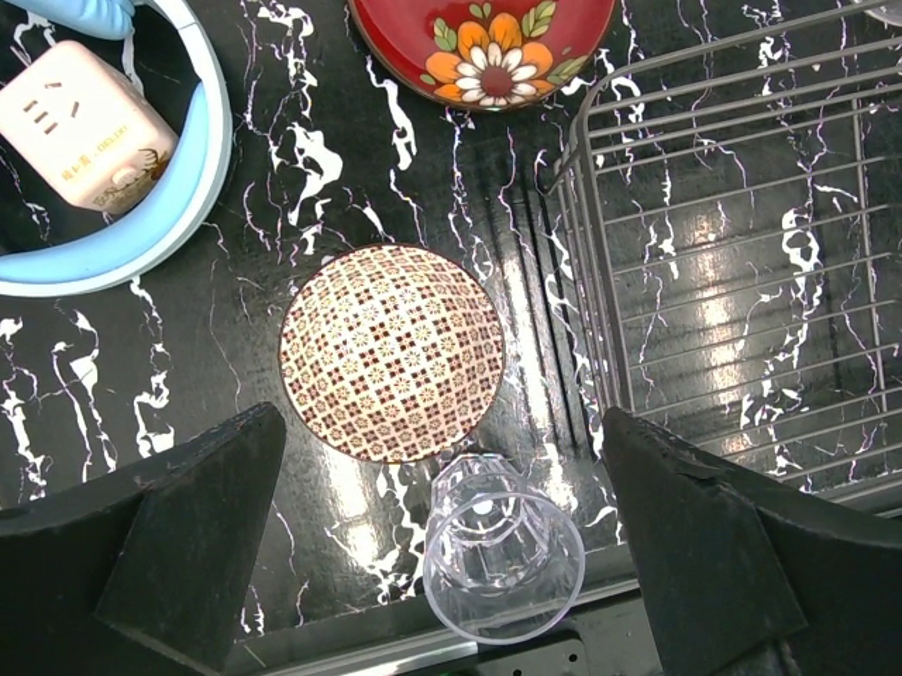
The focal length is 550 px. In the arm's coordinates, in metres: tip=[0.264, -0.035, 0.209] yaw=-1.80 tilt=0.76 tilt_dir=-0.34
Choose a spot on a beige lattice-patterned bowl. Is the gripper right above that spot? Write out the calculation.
Beige lattice-patterned bowl: at (392, 345)
Going straight down, the gripper lands at: (422, 356)
Gap right in the picture ~ -0.014 m
Gap up in the picture ~ 0.005 m
Picture right, in the arm's axes = (cos(yaw), sin(yaw)) = (cos(-1.80), sin(-1.80)) = (-0.227, -0.974)
Picture up, in the arm's axes = (-sin(yaw), cos(yaw)) = (0.974, -0.227)
Move = gap right * picture right + gap up * picture up = -0.014 * (-0.227, -0.974) + 0.005 * (0.974, -0.227) = (0.008, 0.013) m
Target = tip + move = (0.264, -0.035) + (0.008, 0.013) = (0.272, -0.022) m
Distance to move = sqrt(0.008**2 + 0.013**2) = 0.015 m
Lined up (within 0.02 m)? 0.015 < 0.02, so yes
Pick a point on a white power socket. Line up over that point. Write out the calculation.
White power socket: at (73, 116)
Going straight down, the gripper lands at: (422, 356)
Gap right in the picture ~ -0.165 m
Gap up in the picture ~ 0.112 m
Picture right, in the arm's axes = (cos(yaw), sin(yaw)) = (cos(-1.80), sin(-1.80)) = (-0.227, -0.974)
Picture up, in the arm's axes = (-sin(yaw), cos(yaw)) = (0.974, -0.227)
Move = gap right * picture right + gap up * picture up = -0.165 * (-0.227, -0.974) + 0.112 * (0.974, -0.227) = (0.147, 0.135) m
Target = tip + move = (0.264, -0.035) + (0.147, 0.135) = (0.411, 0.100) m
Distance to move = sqrt(0.147**2 + 0.135**2) = 0.200 m
Lined up already (within 0.02 m)? 0.200 >= 0.02, so no
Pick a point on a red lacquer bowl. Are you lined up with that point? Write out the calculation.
Red lacquer bowl: at (499, 55)
Going straight down, the gripper lands at: (422, 356)
Gap right in the picture ~ 0.048 m
Gap up in the picture ~ 0.168 m
Picture right, in the arm's axes = (cos(yaw), sin(yaw)) = (cos(-1.80), sin(-1.80)) = (-0.227, -0.974)
Picture up, in the arm's axes = (-sin(yaw), cos(yaw)) = (0.974, -0.227)
Move = gap right * picture right + gap up * picture up = 0.048 * (-0.227, -0.974) + 0.168 * (0.974, -0.227) = (0.153, -0.085) m
Target = tip + move = (0.264, -0.035) + (0.153, -0.085) = (0.417, -0.120) m
Distance to move = sqrt(0.153**2 + (-0.085)**2) = 0.175 m
Lined up (within 0.02 m)? 0.175 >= 0.02, so no
